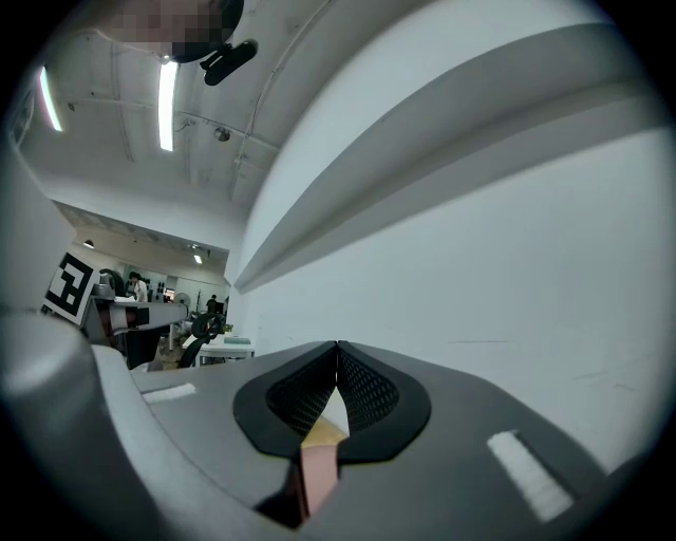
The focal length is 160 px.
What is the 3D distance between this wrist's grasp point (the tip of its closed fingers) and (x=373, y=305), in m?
0.297

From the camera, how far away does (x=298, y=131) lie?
41.76 inches

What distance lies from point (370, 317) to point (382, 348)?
0.080 meters

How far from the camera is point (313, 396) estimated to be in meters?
0.077

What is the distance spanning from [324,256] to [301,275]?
0.638ft

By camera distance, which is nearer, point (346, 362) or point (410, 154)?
point (346, 362)

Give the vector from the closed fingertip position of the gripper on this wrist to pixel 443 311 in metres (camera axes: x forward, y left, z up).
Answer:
(0.149, -0.197, -0.037)

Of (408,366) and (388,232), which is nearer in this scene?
(408,366)

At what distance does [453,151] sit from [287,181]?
0.735 m

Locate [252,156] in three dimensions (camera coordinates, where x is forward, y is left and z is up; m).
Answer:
(1.844, 1.230, 1.497)

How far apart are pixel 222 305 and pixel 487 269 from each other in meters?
6.708

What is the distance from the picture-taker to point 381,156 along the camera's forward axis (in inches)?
14.15

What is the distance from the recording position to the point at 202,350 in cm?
92.8

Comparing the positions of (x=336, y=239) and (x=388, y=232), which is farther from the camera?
(x=336, y=239)

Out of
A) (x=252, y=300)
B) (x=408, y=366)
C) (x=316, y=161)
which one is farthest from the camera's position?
(x=252, y=300)

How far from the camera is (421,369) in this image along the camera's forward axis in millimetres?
65

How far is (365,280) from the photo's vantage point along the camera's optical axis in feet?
1.386

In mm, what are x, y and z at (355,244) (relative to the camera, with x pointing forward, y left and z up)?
(489, -49, 55)

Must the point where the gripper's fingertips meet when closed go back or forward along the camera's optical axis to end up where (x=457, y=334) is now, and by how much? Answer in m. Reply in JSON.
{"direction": "forward", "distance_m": 0.117}

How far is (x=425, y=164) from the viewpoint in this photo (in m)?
0.342

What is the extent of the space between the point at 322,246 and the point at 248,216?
3.062 m

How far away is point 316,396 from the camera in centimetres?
8.0

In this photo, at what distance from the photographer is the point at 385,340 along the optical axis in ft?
1.089

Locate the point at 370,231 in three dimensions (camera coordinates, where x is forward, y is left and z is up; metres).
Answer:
(0.449, -0.088, 0.088)

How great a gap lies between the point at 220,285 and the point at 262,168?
5.280 m

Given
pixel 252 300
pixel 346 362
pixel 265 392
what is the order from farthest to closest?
pixel 252 300 → pixel 346 362 → pixel 265 392

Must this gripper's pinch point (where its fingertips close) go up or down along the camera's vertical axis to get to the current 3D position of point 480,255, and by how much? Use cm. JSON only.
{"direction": "up", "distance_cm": 6.5}
